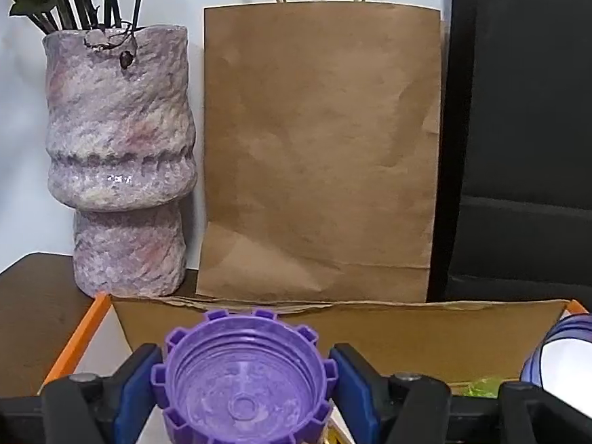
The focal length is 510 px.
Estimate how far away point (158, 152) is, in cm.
40.1
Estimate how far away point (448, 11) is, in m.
0.405
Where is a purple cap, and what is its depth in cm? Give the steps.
Location: (241, 385)
Edges: (155, 392), (332, 390)
Size in pixels = √((332 − 155)² + (392 − 390)²) = 177 px
Physical size ≈ 4.8 cm
Distance from the camera = focal length × physical size / size in pixels = 510 × 4.8 / 177 = 13.8 cm
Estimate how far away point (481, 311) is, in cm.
31.6
